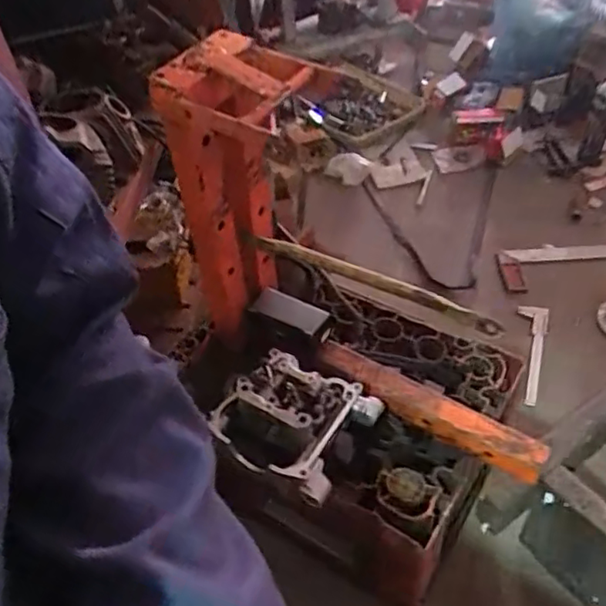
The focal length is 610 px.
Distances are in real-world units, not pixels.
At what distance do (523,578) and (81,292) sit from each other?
83.6 centimetres

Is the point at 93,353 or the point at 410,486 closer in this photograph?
the point at 93,353

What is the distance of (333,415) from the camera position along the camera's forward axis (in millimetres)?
724

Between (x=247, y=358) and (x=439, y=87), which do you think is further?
(x=439, y=87)

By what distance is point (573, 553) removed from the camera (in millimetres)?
876

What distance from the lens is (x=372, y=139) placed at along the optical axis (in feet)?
5.86

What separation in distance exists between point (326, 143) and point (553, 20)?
69.9 centimetres

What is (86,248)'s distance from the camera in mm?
335

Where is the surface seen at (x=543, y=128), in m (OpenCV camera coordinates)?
(0.661, -0.481, 1.667)

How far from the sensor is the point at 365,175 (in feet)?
5.22

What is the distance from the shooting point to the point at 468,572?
3.069ft

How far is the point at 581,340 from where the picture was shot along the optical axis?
1301 millimetres

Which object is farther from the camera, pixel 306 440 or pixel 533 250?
pixel 533 250

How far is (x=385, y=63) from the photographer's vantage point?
2.03 meters

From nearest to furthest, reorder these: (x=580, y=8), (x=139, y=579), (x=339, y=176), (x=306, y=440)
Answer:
(x=139, y=579), (x=306, y=440), (x=339, y=176), (x=580, y=8)

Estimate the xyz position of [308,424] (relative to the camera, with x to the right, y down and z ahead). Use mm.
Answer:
(5, 130, 649)

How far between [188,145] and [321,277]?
0.37 m

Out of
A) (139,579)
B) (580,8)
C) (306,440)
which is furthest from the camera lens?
(580,8)

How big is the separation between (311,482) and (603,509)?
39.0cm

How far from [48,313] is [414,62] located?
1719 mm

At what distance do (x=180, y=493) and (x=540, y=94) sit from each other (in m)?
1.84

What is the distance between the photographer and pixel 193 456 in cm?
34.1

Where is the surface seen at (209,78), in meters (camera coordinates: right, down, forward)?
(-0.085, -0.205, 0.552)
